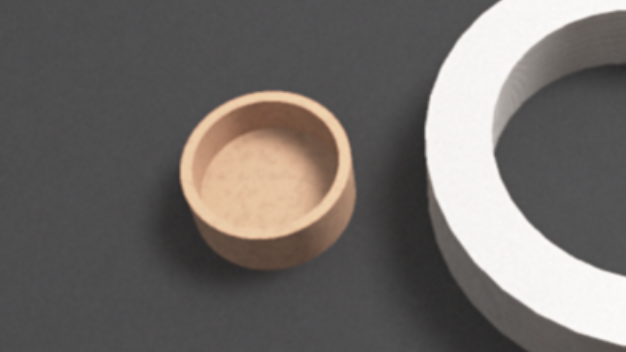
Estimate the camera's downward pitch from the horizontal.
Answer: 59 deg
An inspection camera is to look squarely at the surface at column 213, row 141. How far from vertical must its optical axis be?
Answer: 90 deg
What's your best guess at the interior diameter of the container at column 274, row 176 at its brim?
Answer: 3.6 cm
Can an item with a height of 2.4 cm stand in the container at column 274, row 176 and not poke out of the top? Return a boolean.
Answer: false
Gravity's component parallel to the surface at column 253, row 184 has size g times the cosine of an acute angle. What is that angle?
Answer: 90 deg
